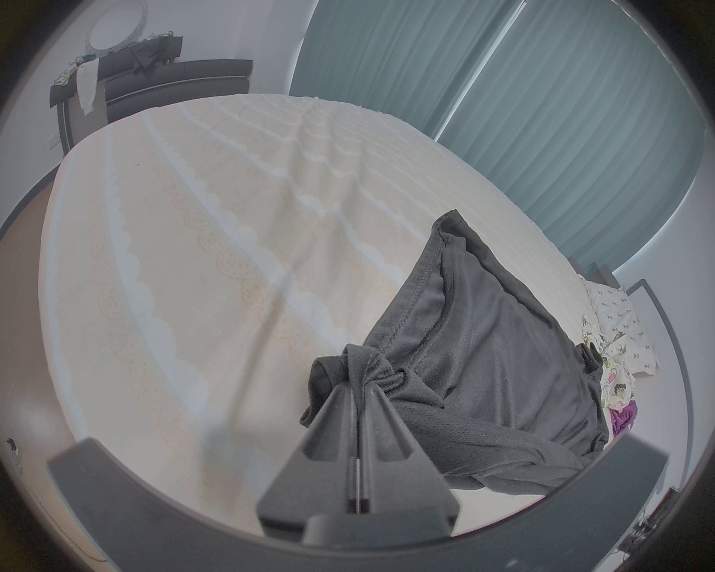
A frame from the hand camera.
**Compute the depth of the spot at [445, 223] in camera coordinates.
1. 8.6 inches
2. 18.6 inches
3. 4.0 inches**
1

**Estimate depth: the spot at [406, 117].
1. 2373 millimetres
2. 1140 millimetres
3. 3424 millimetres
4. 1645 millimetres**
2

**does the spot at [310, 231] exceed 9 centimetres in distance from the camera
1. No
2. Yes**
2

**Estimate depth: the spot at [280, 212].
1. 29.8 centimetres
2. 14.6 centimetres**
2

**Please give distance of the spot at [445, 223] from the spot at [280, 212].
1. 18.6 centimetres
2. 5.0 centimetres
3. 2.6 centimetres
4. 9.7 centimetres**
1

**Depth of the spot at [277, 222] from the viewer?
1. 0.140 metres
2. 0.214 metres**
1

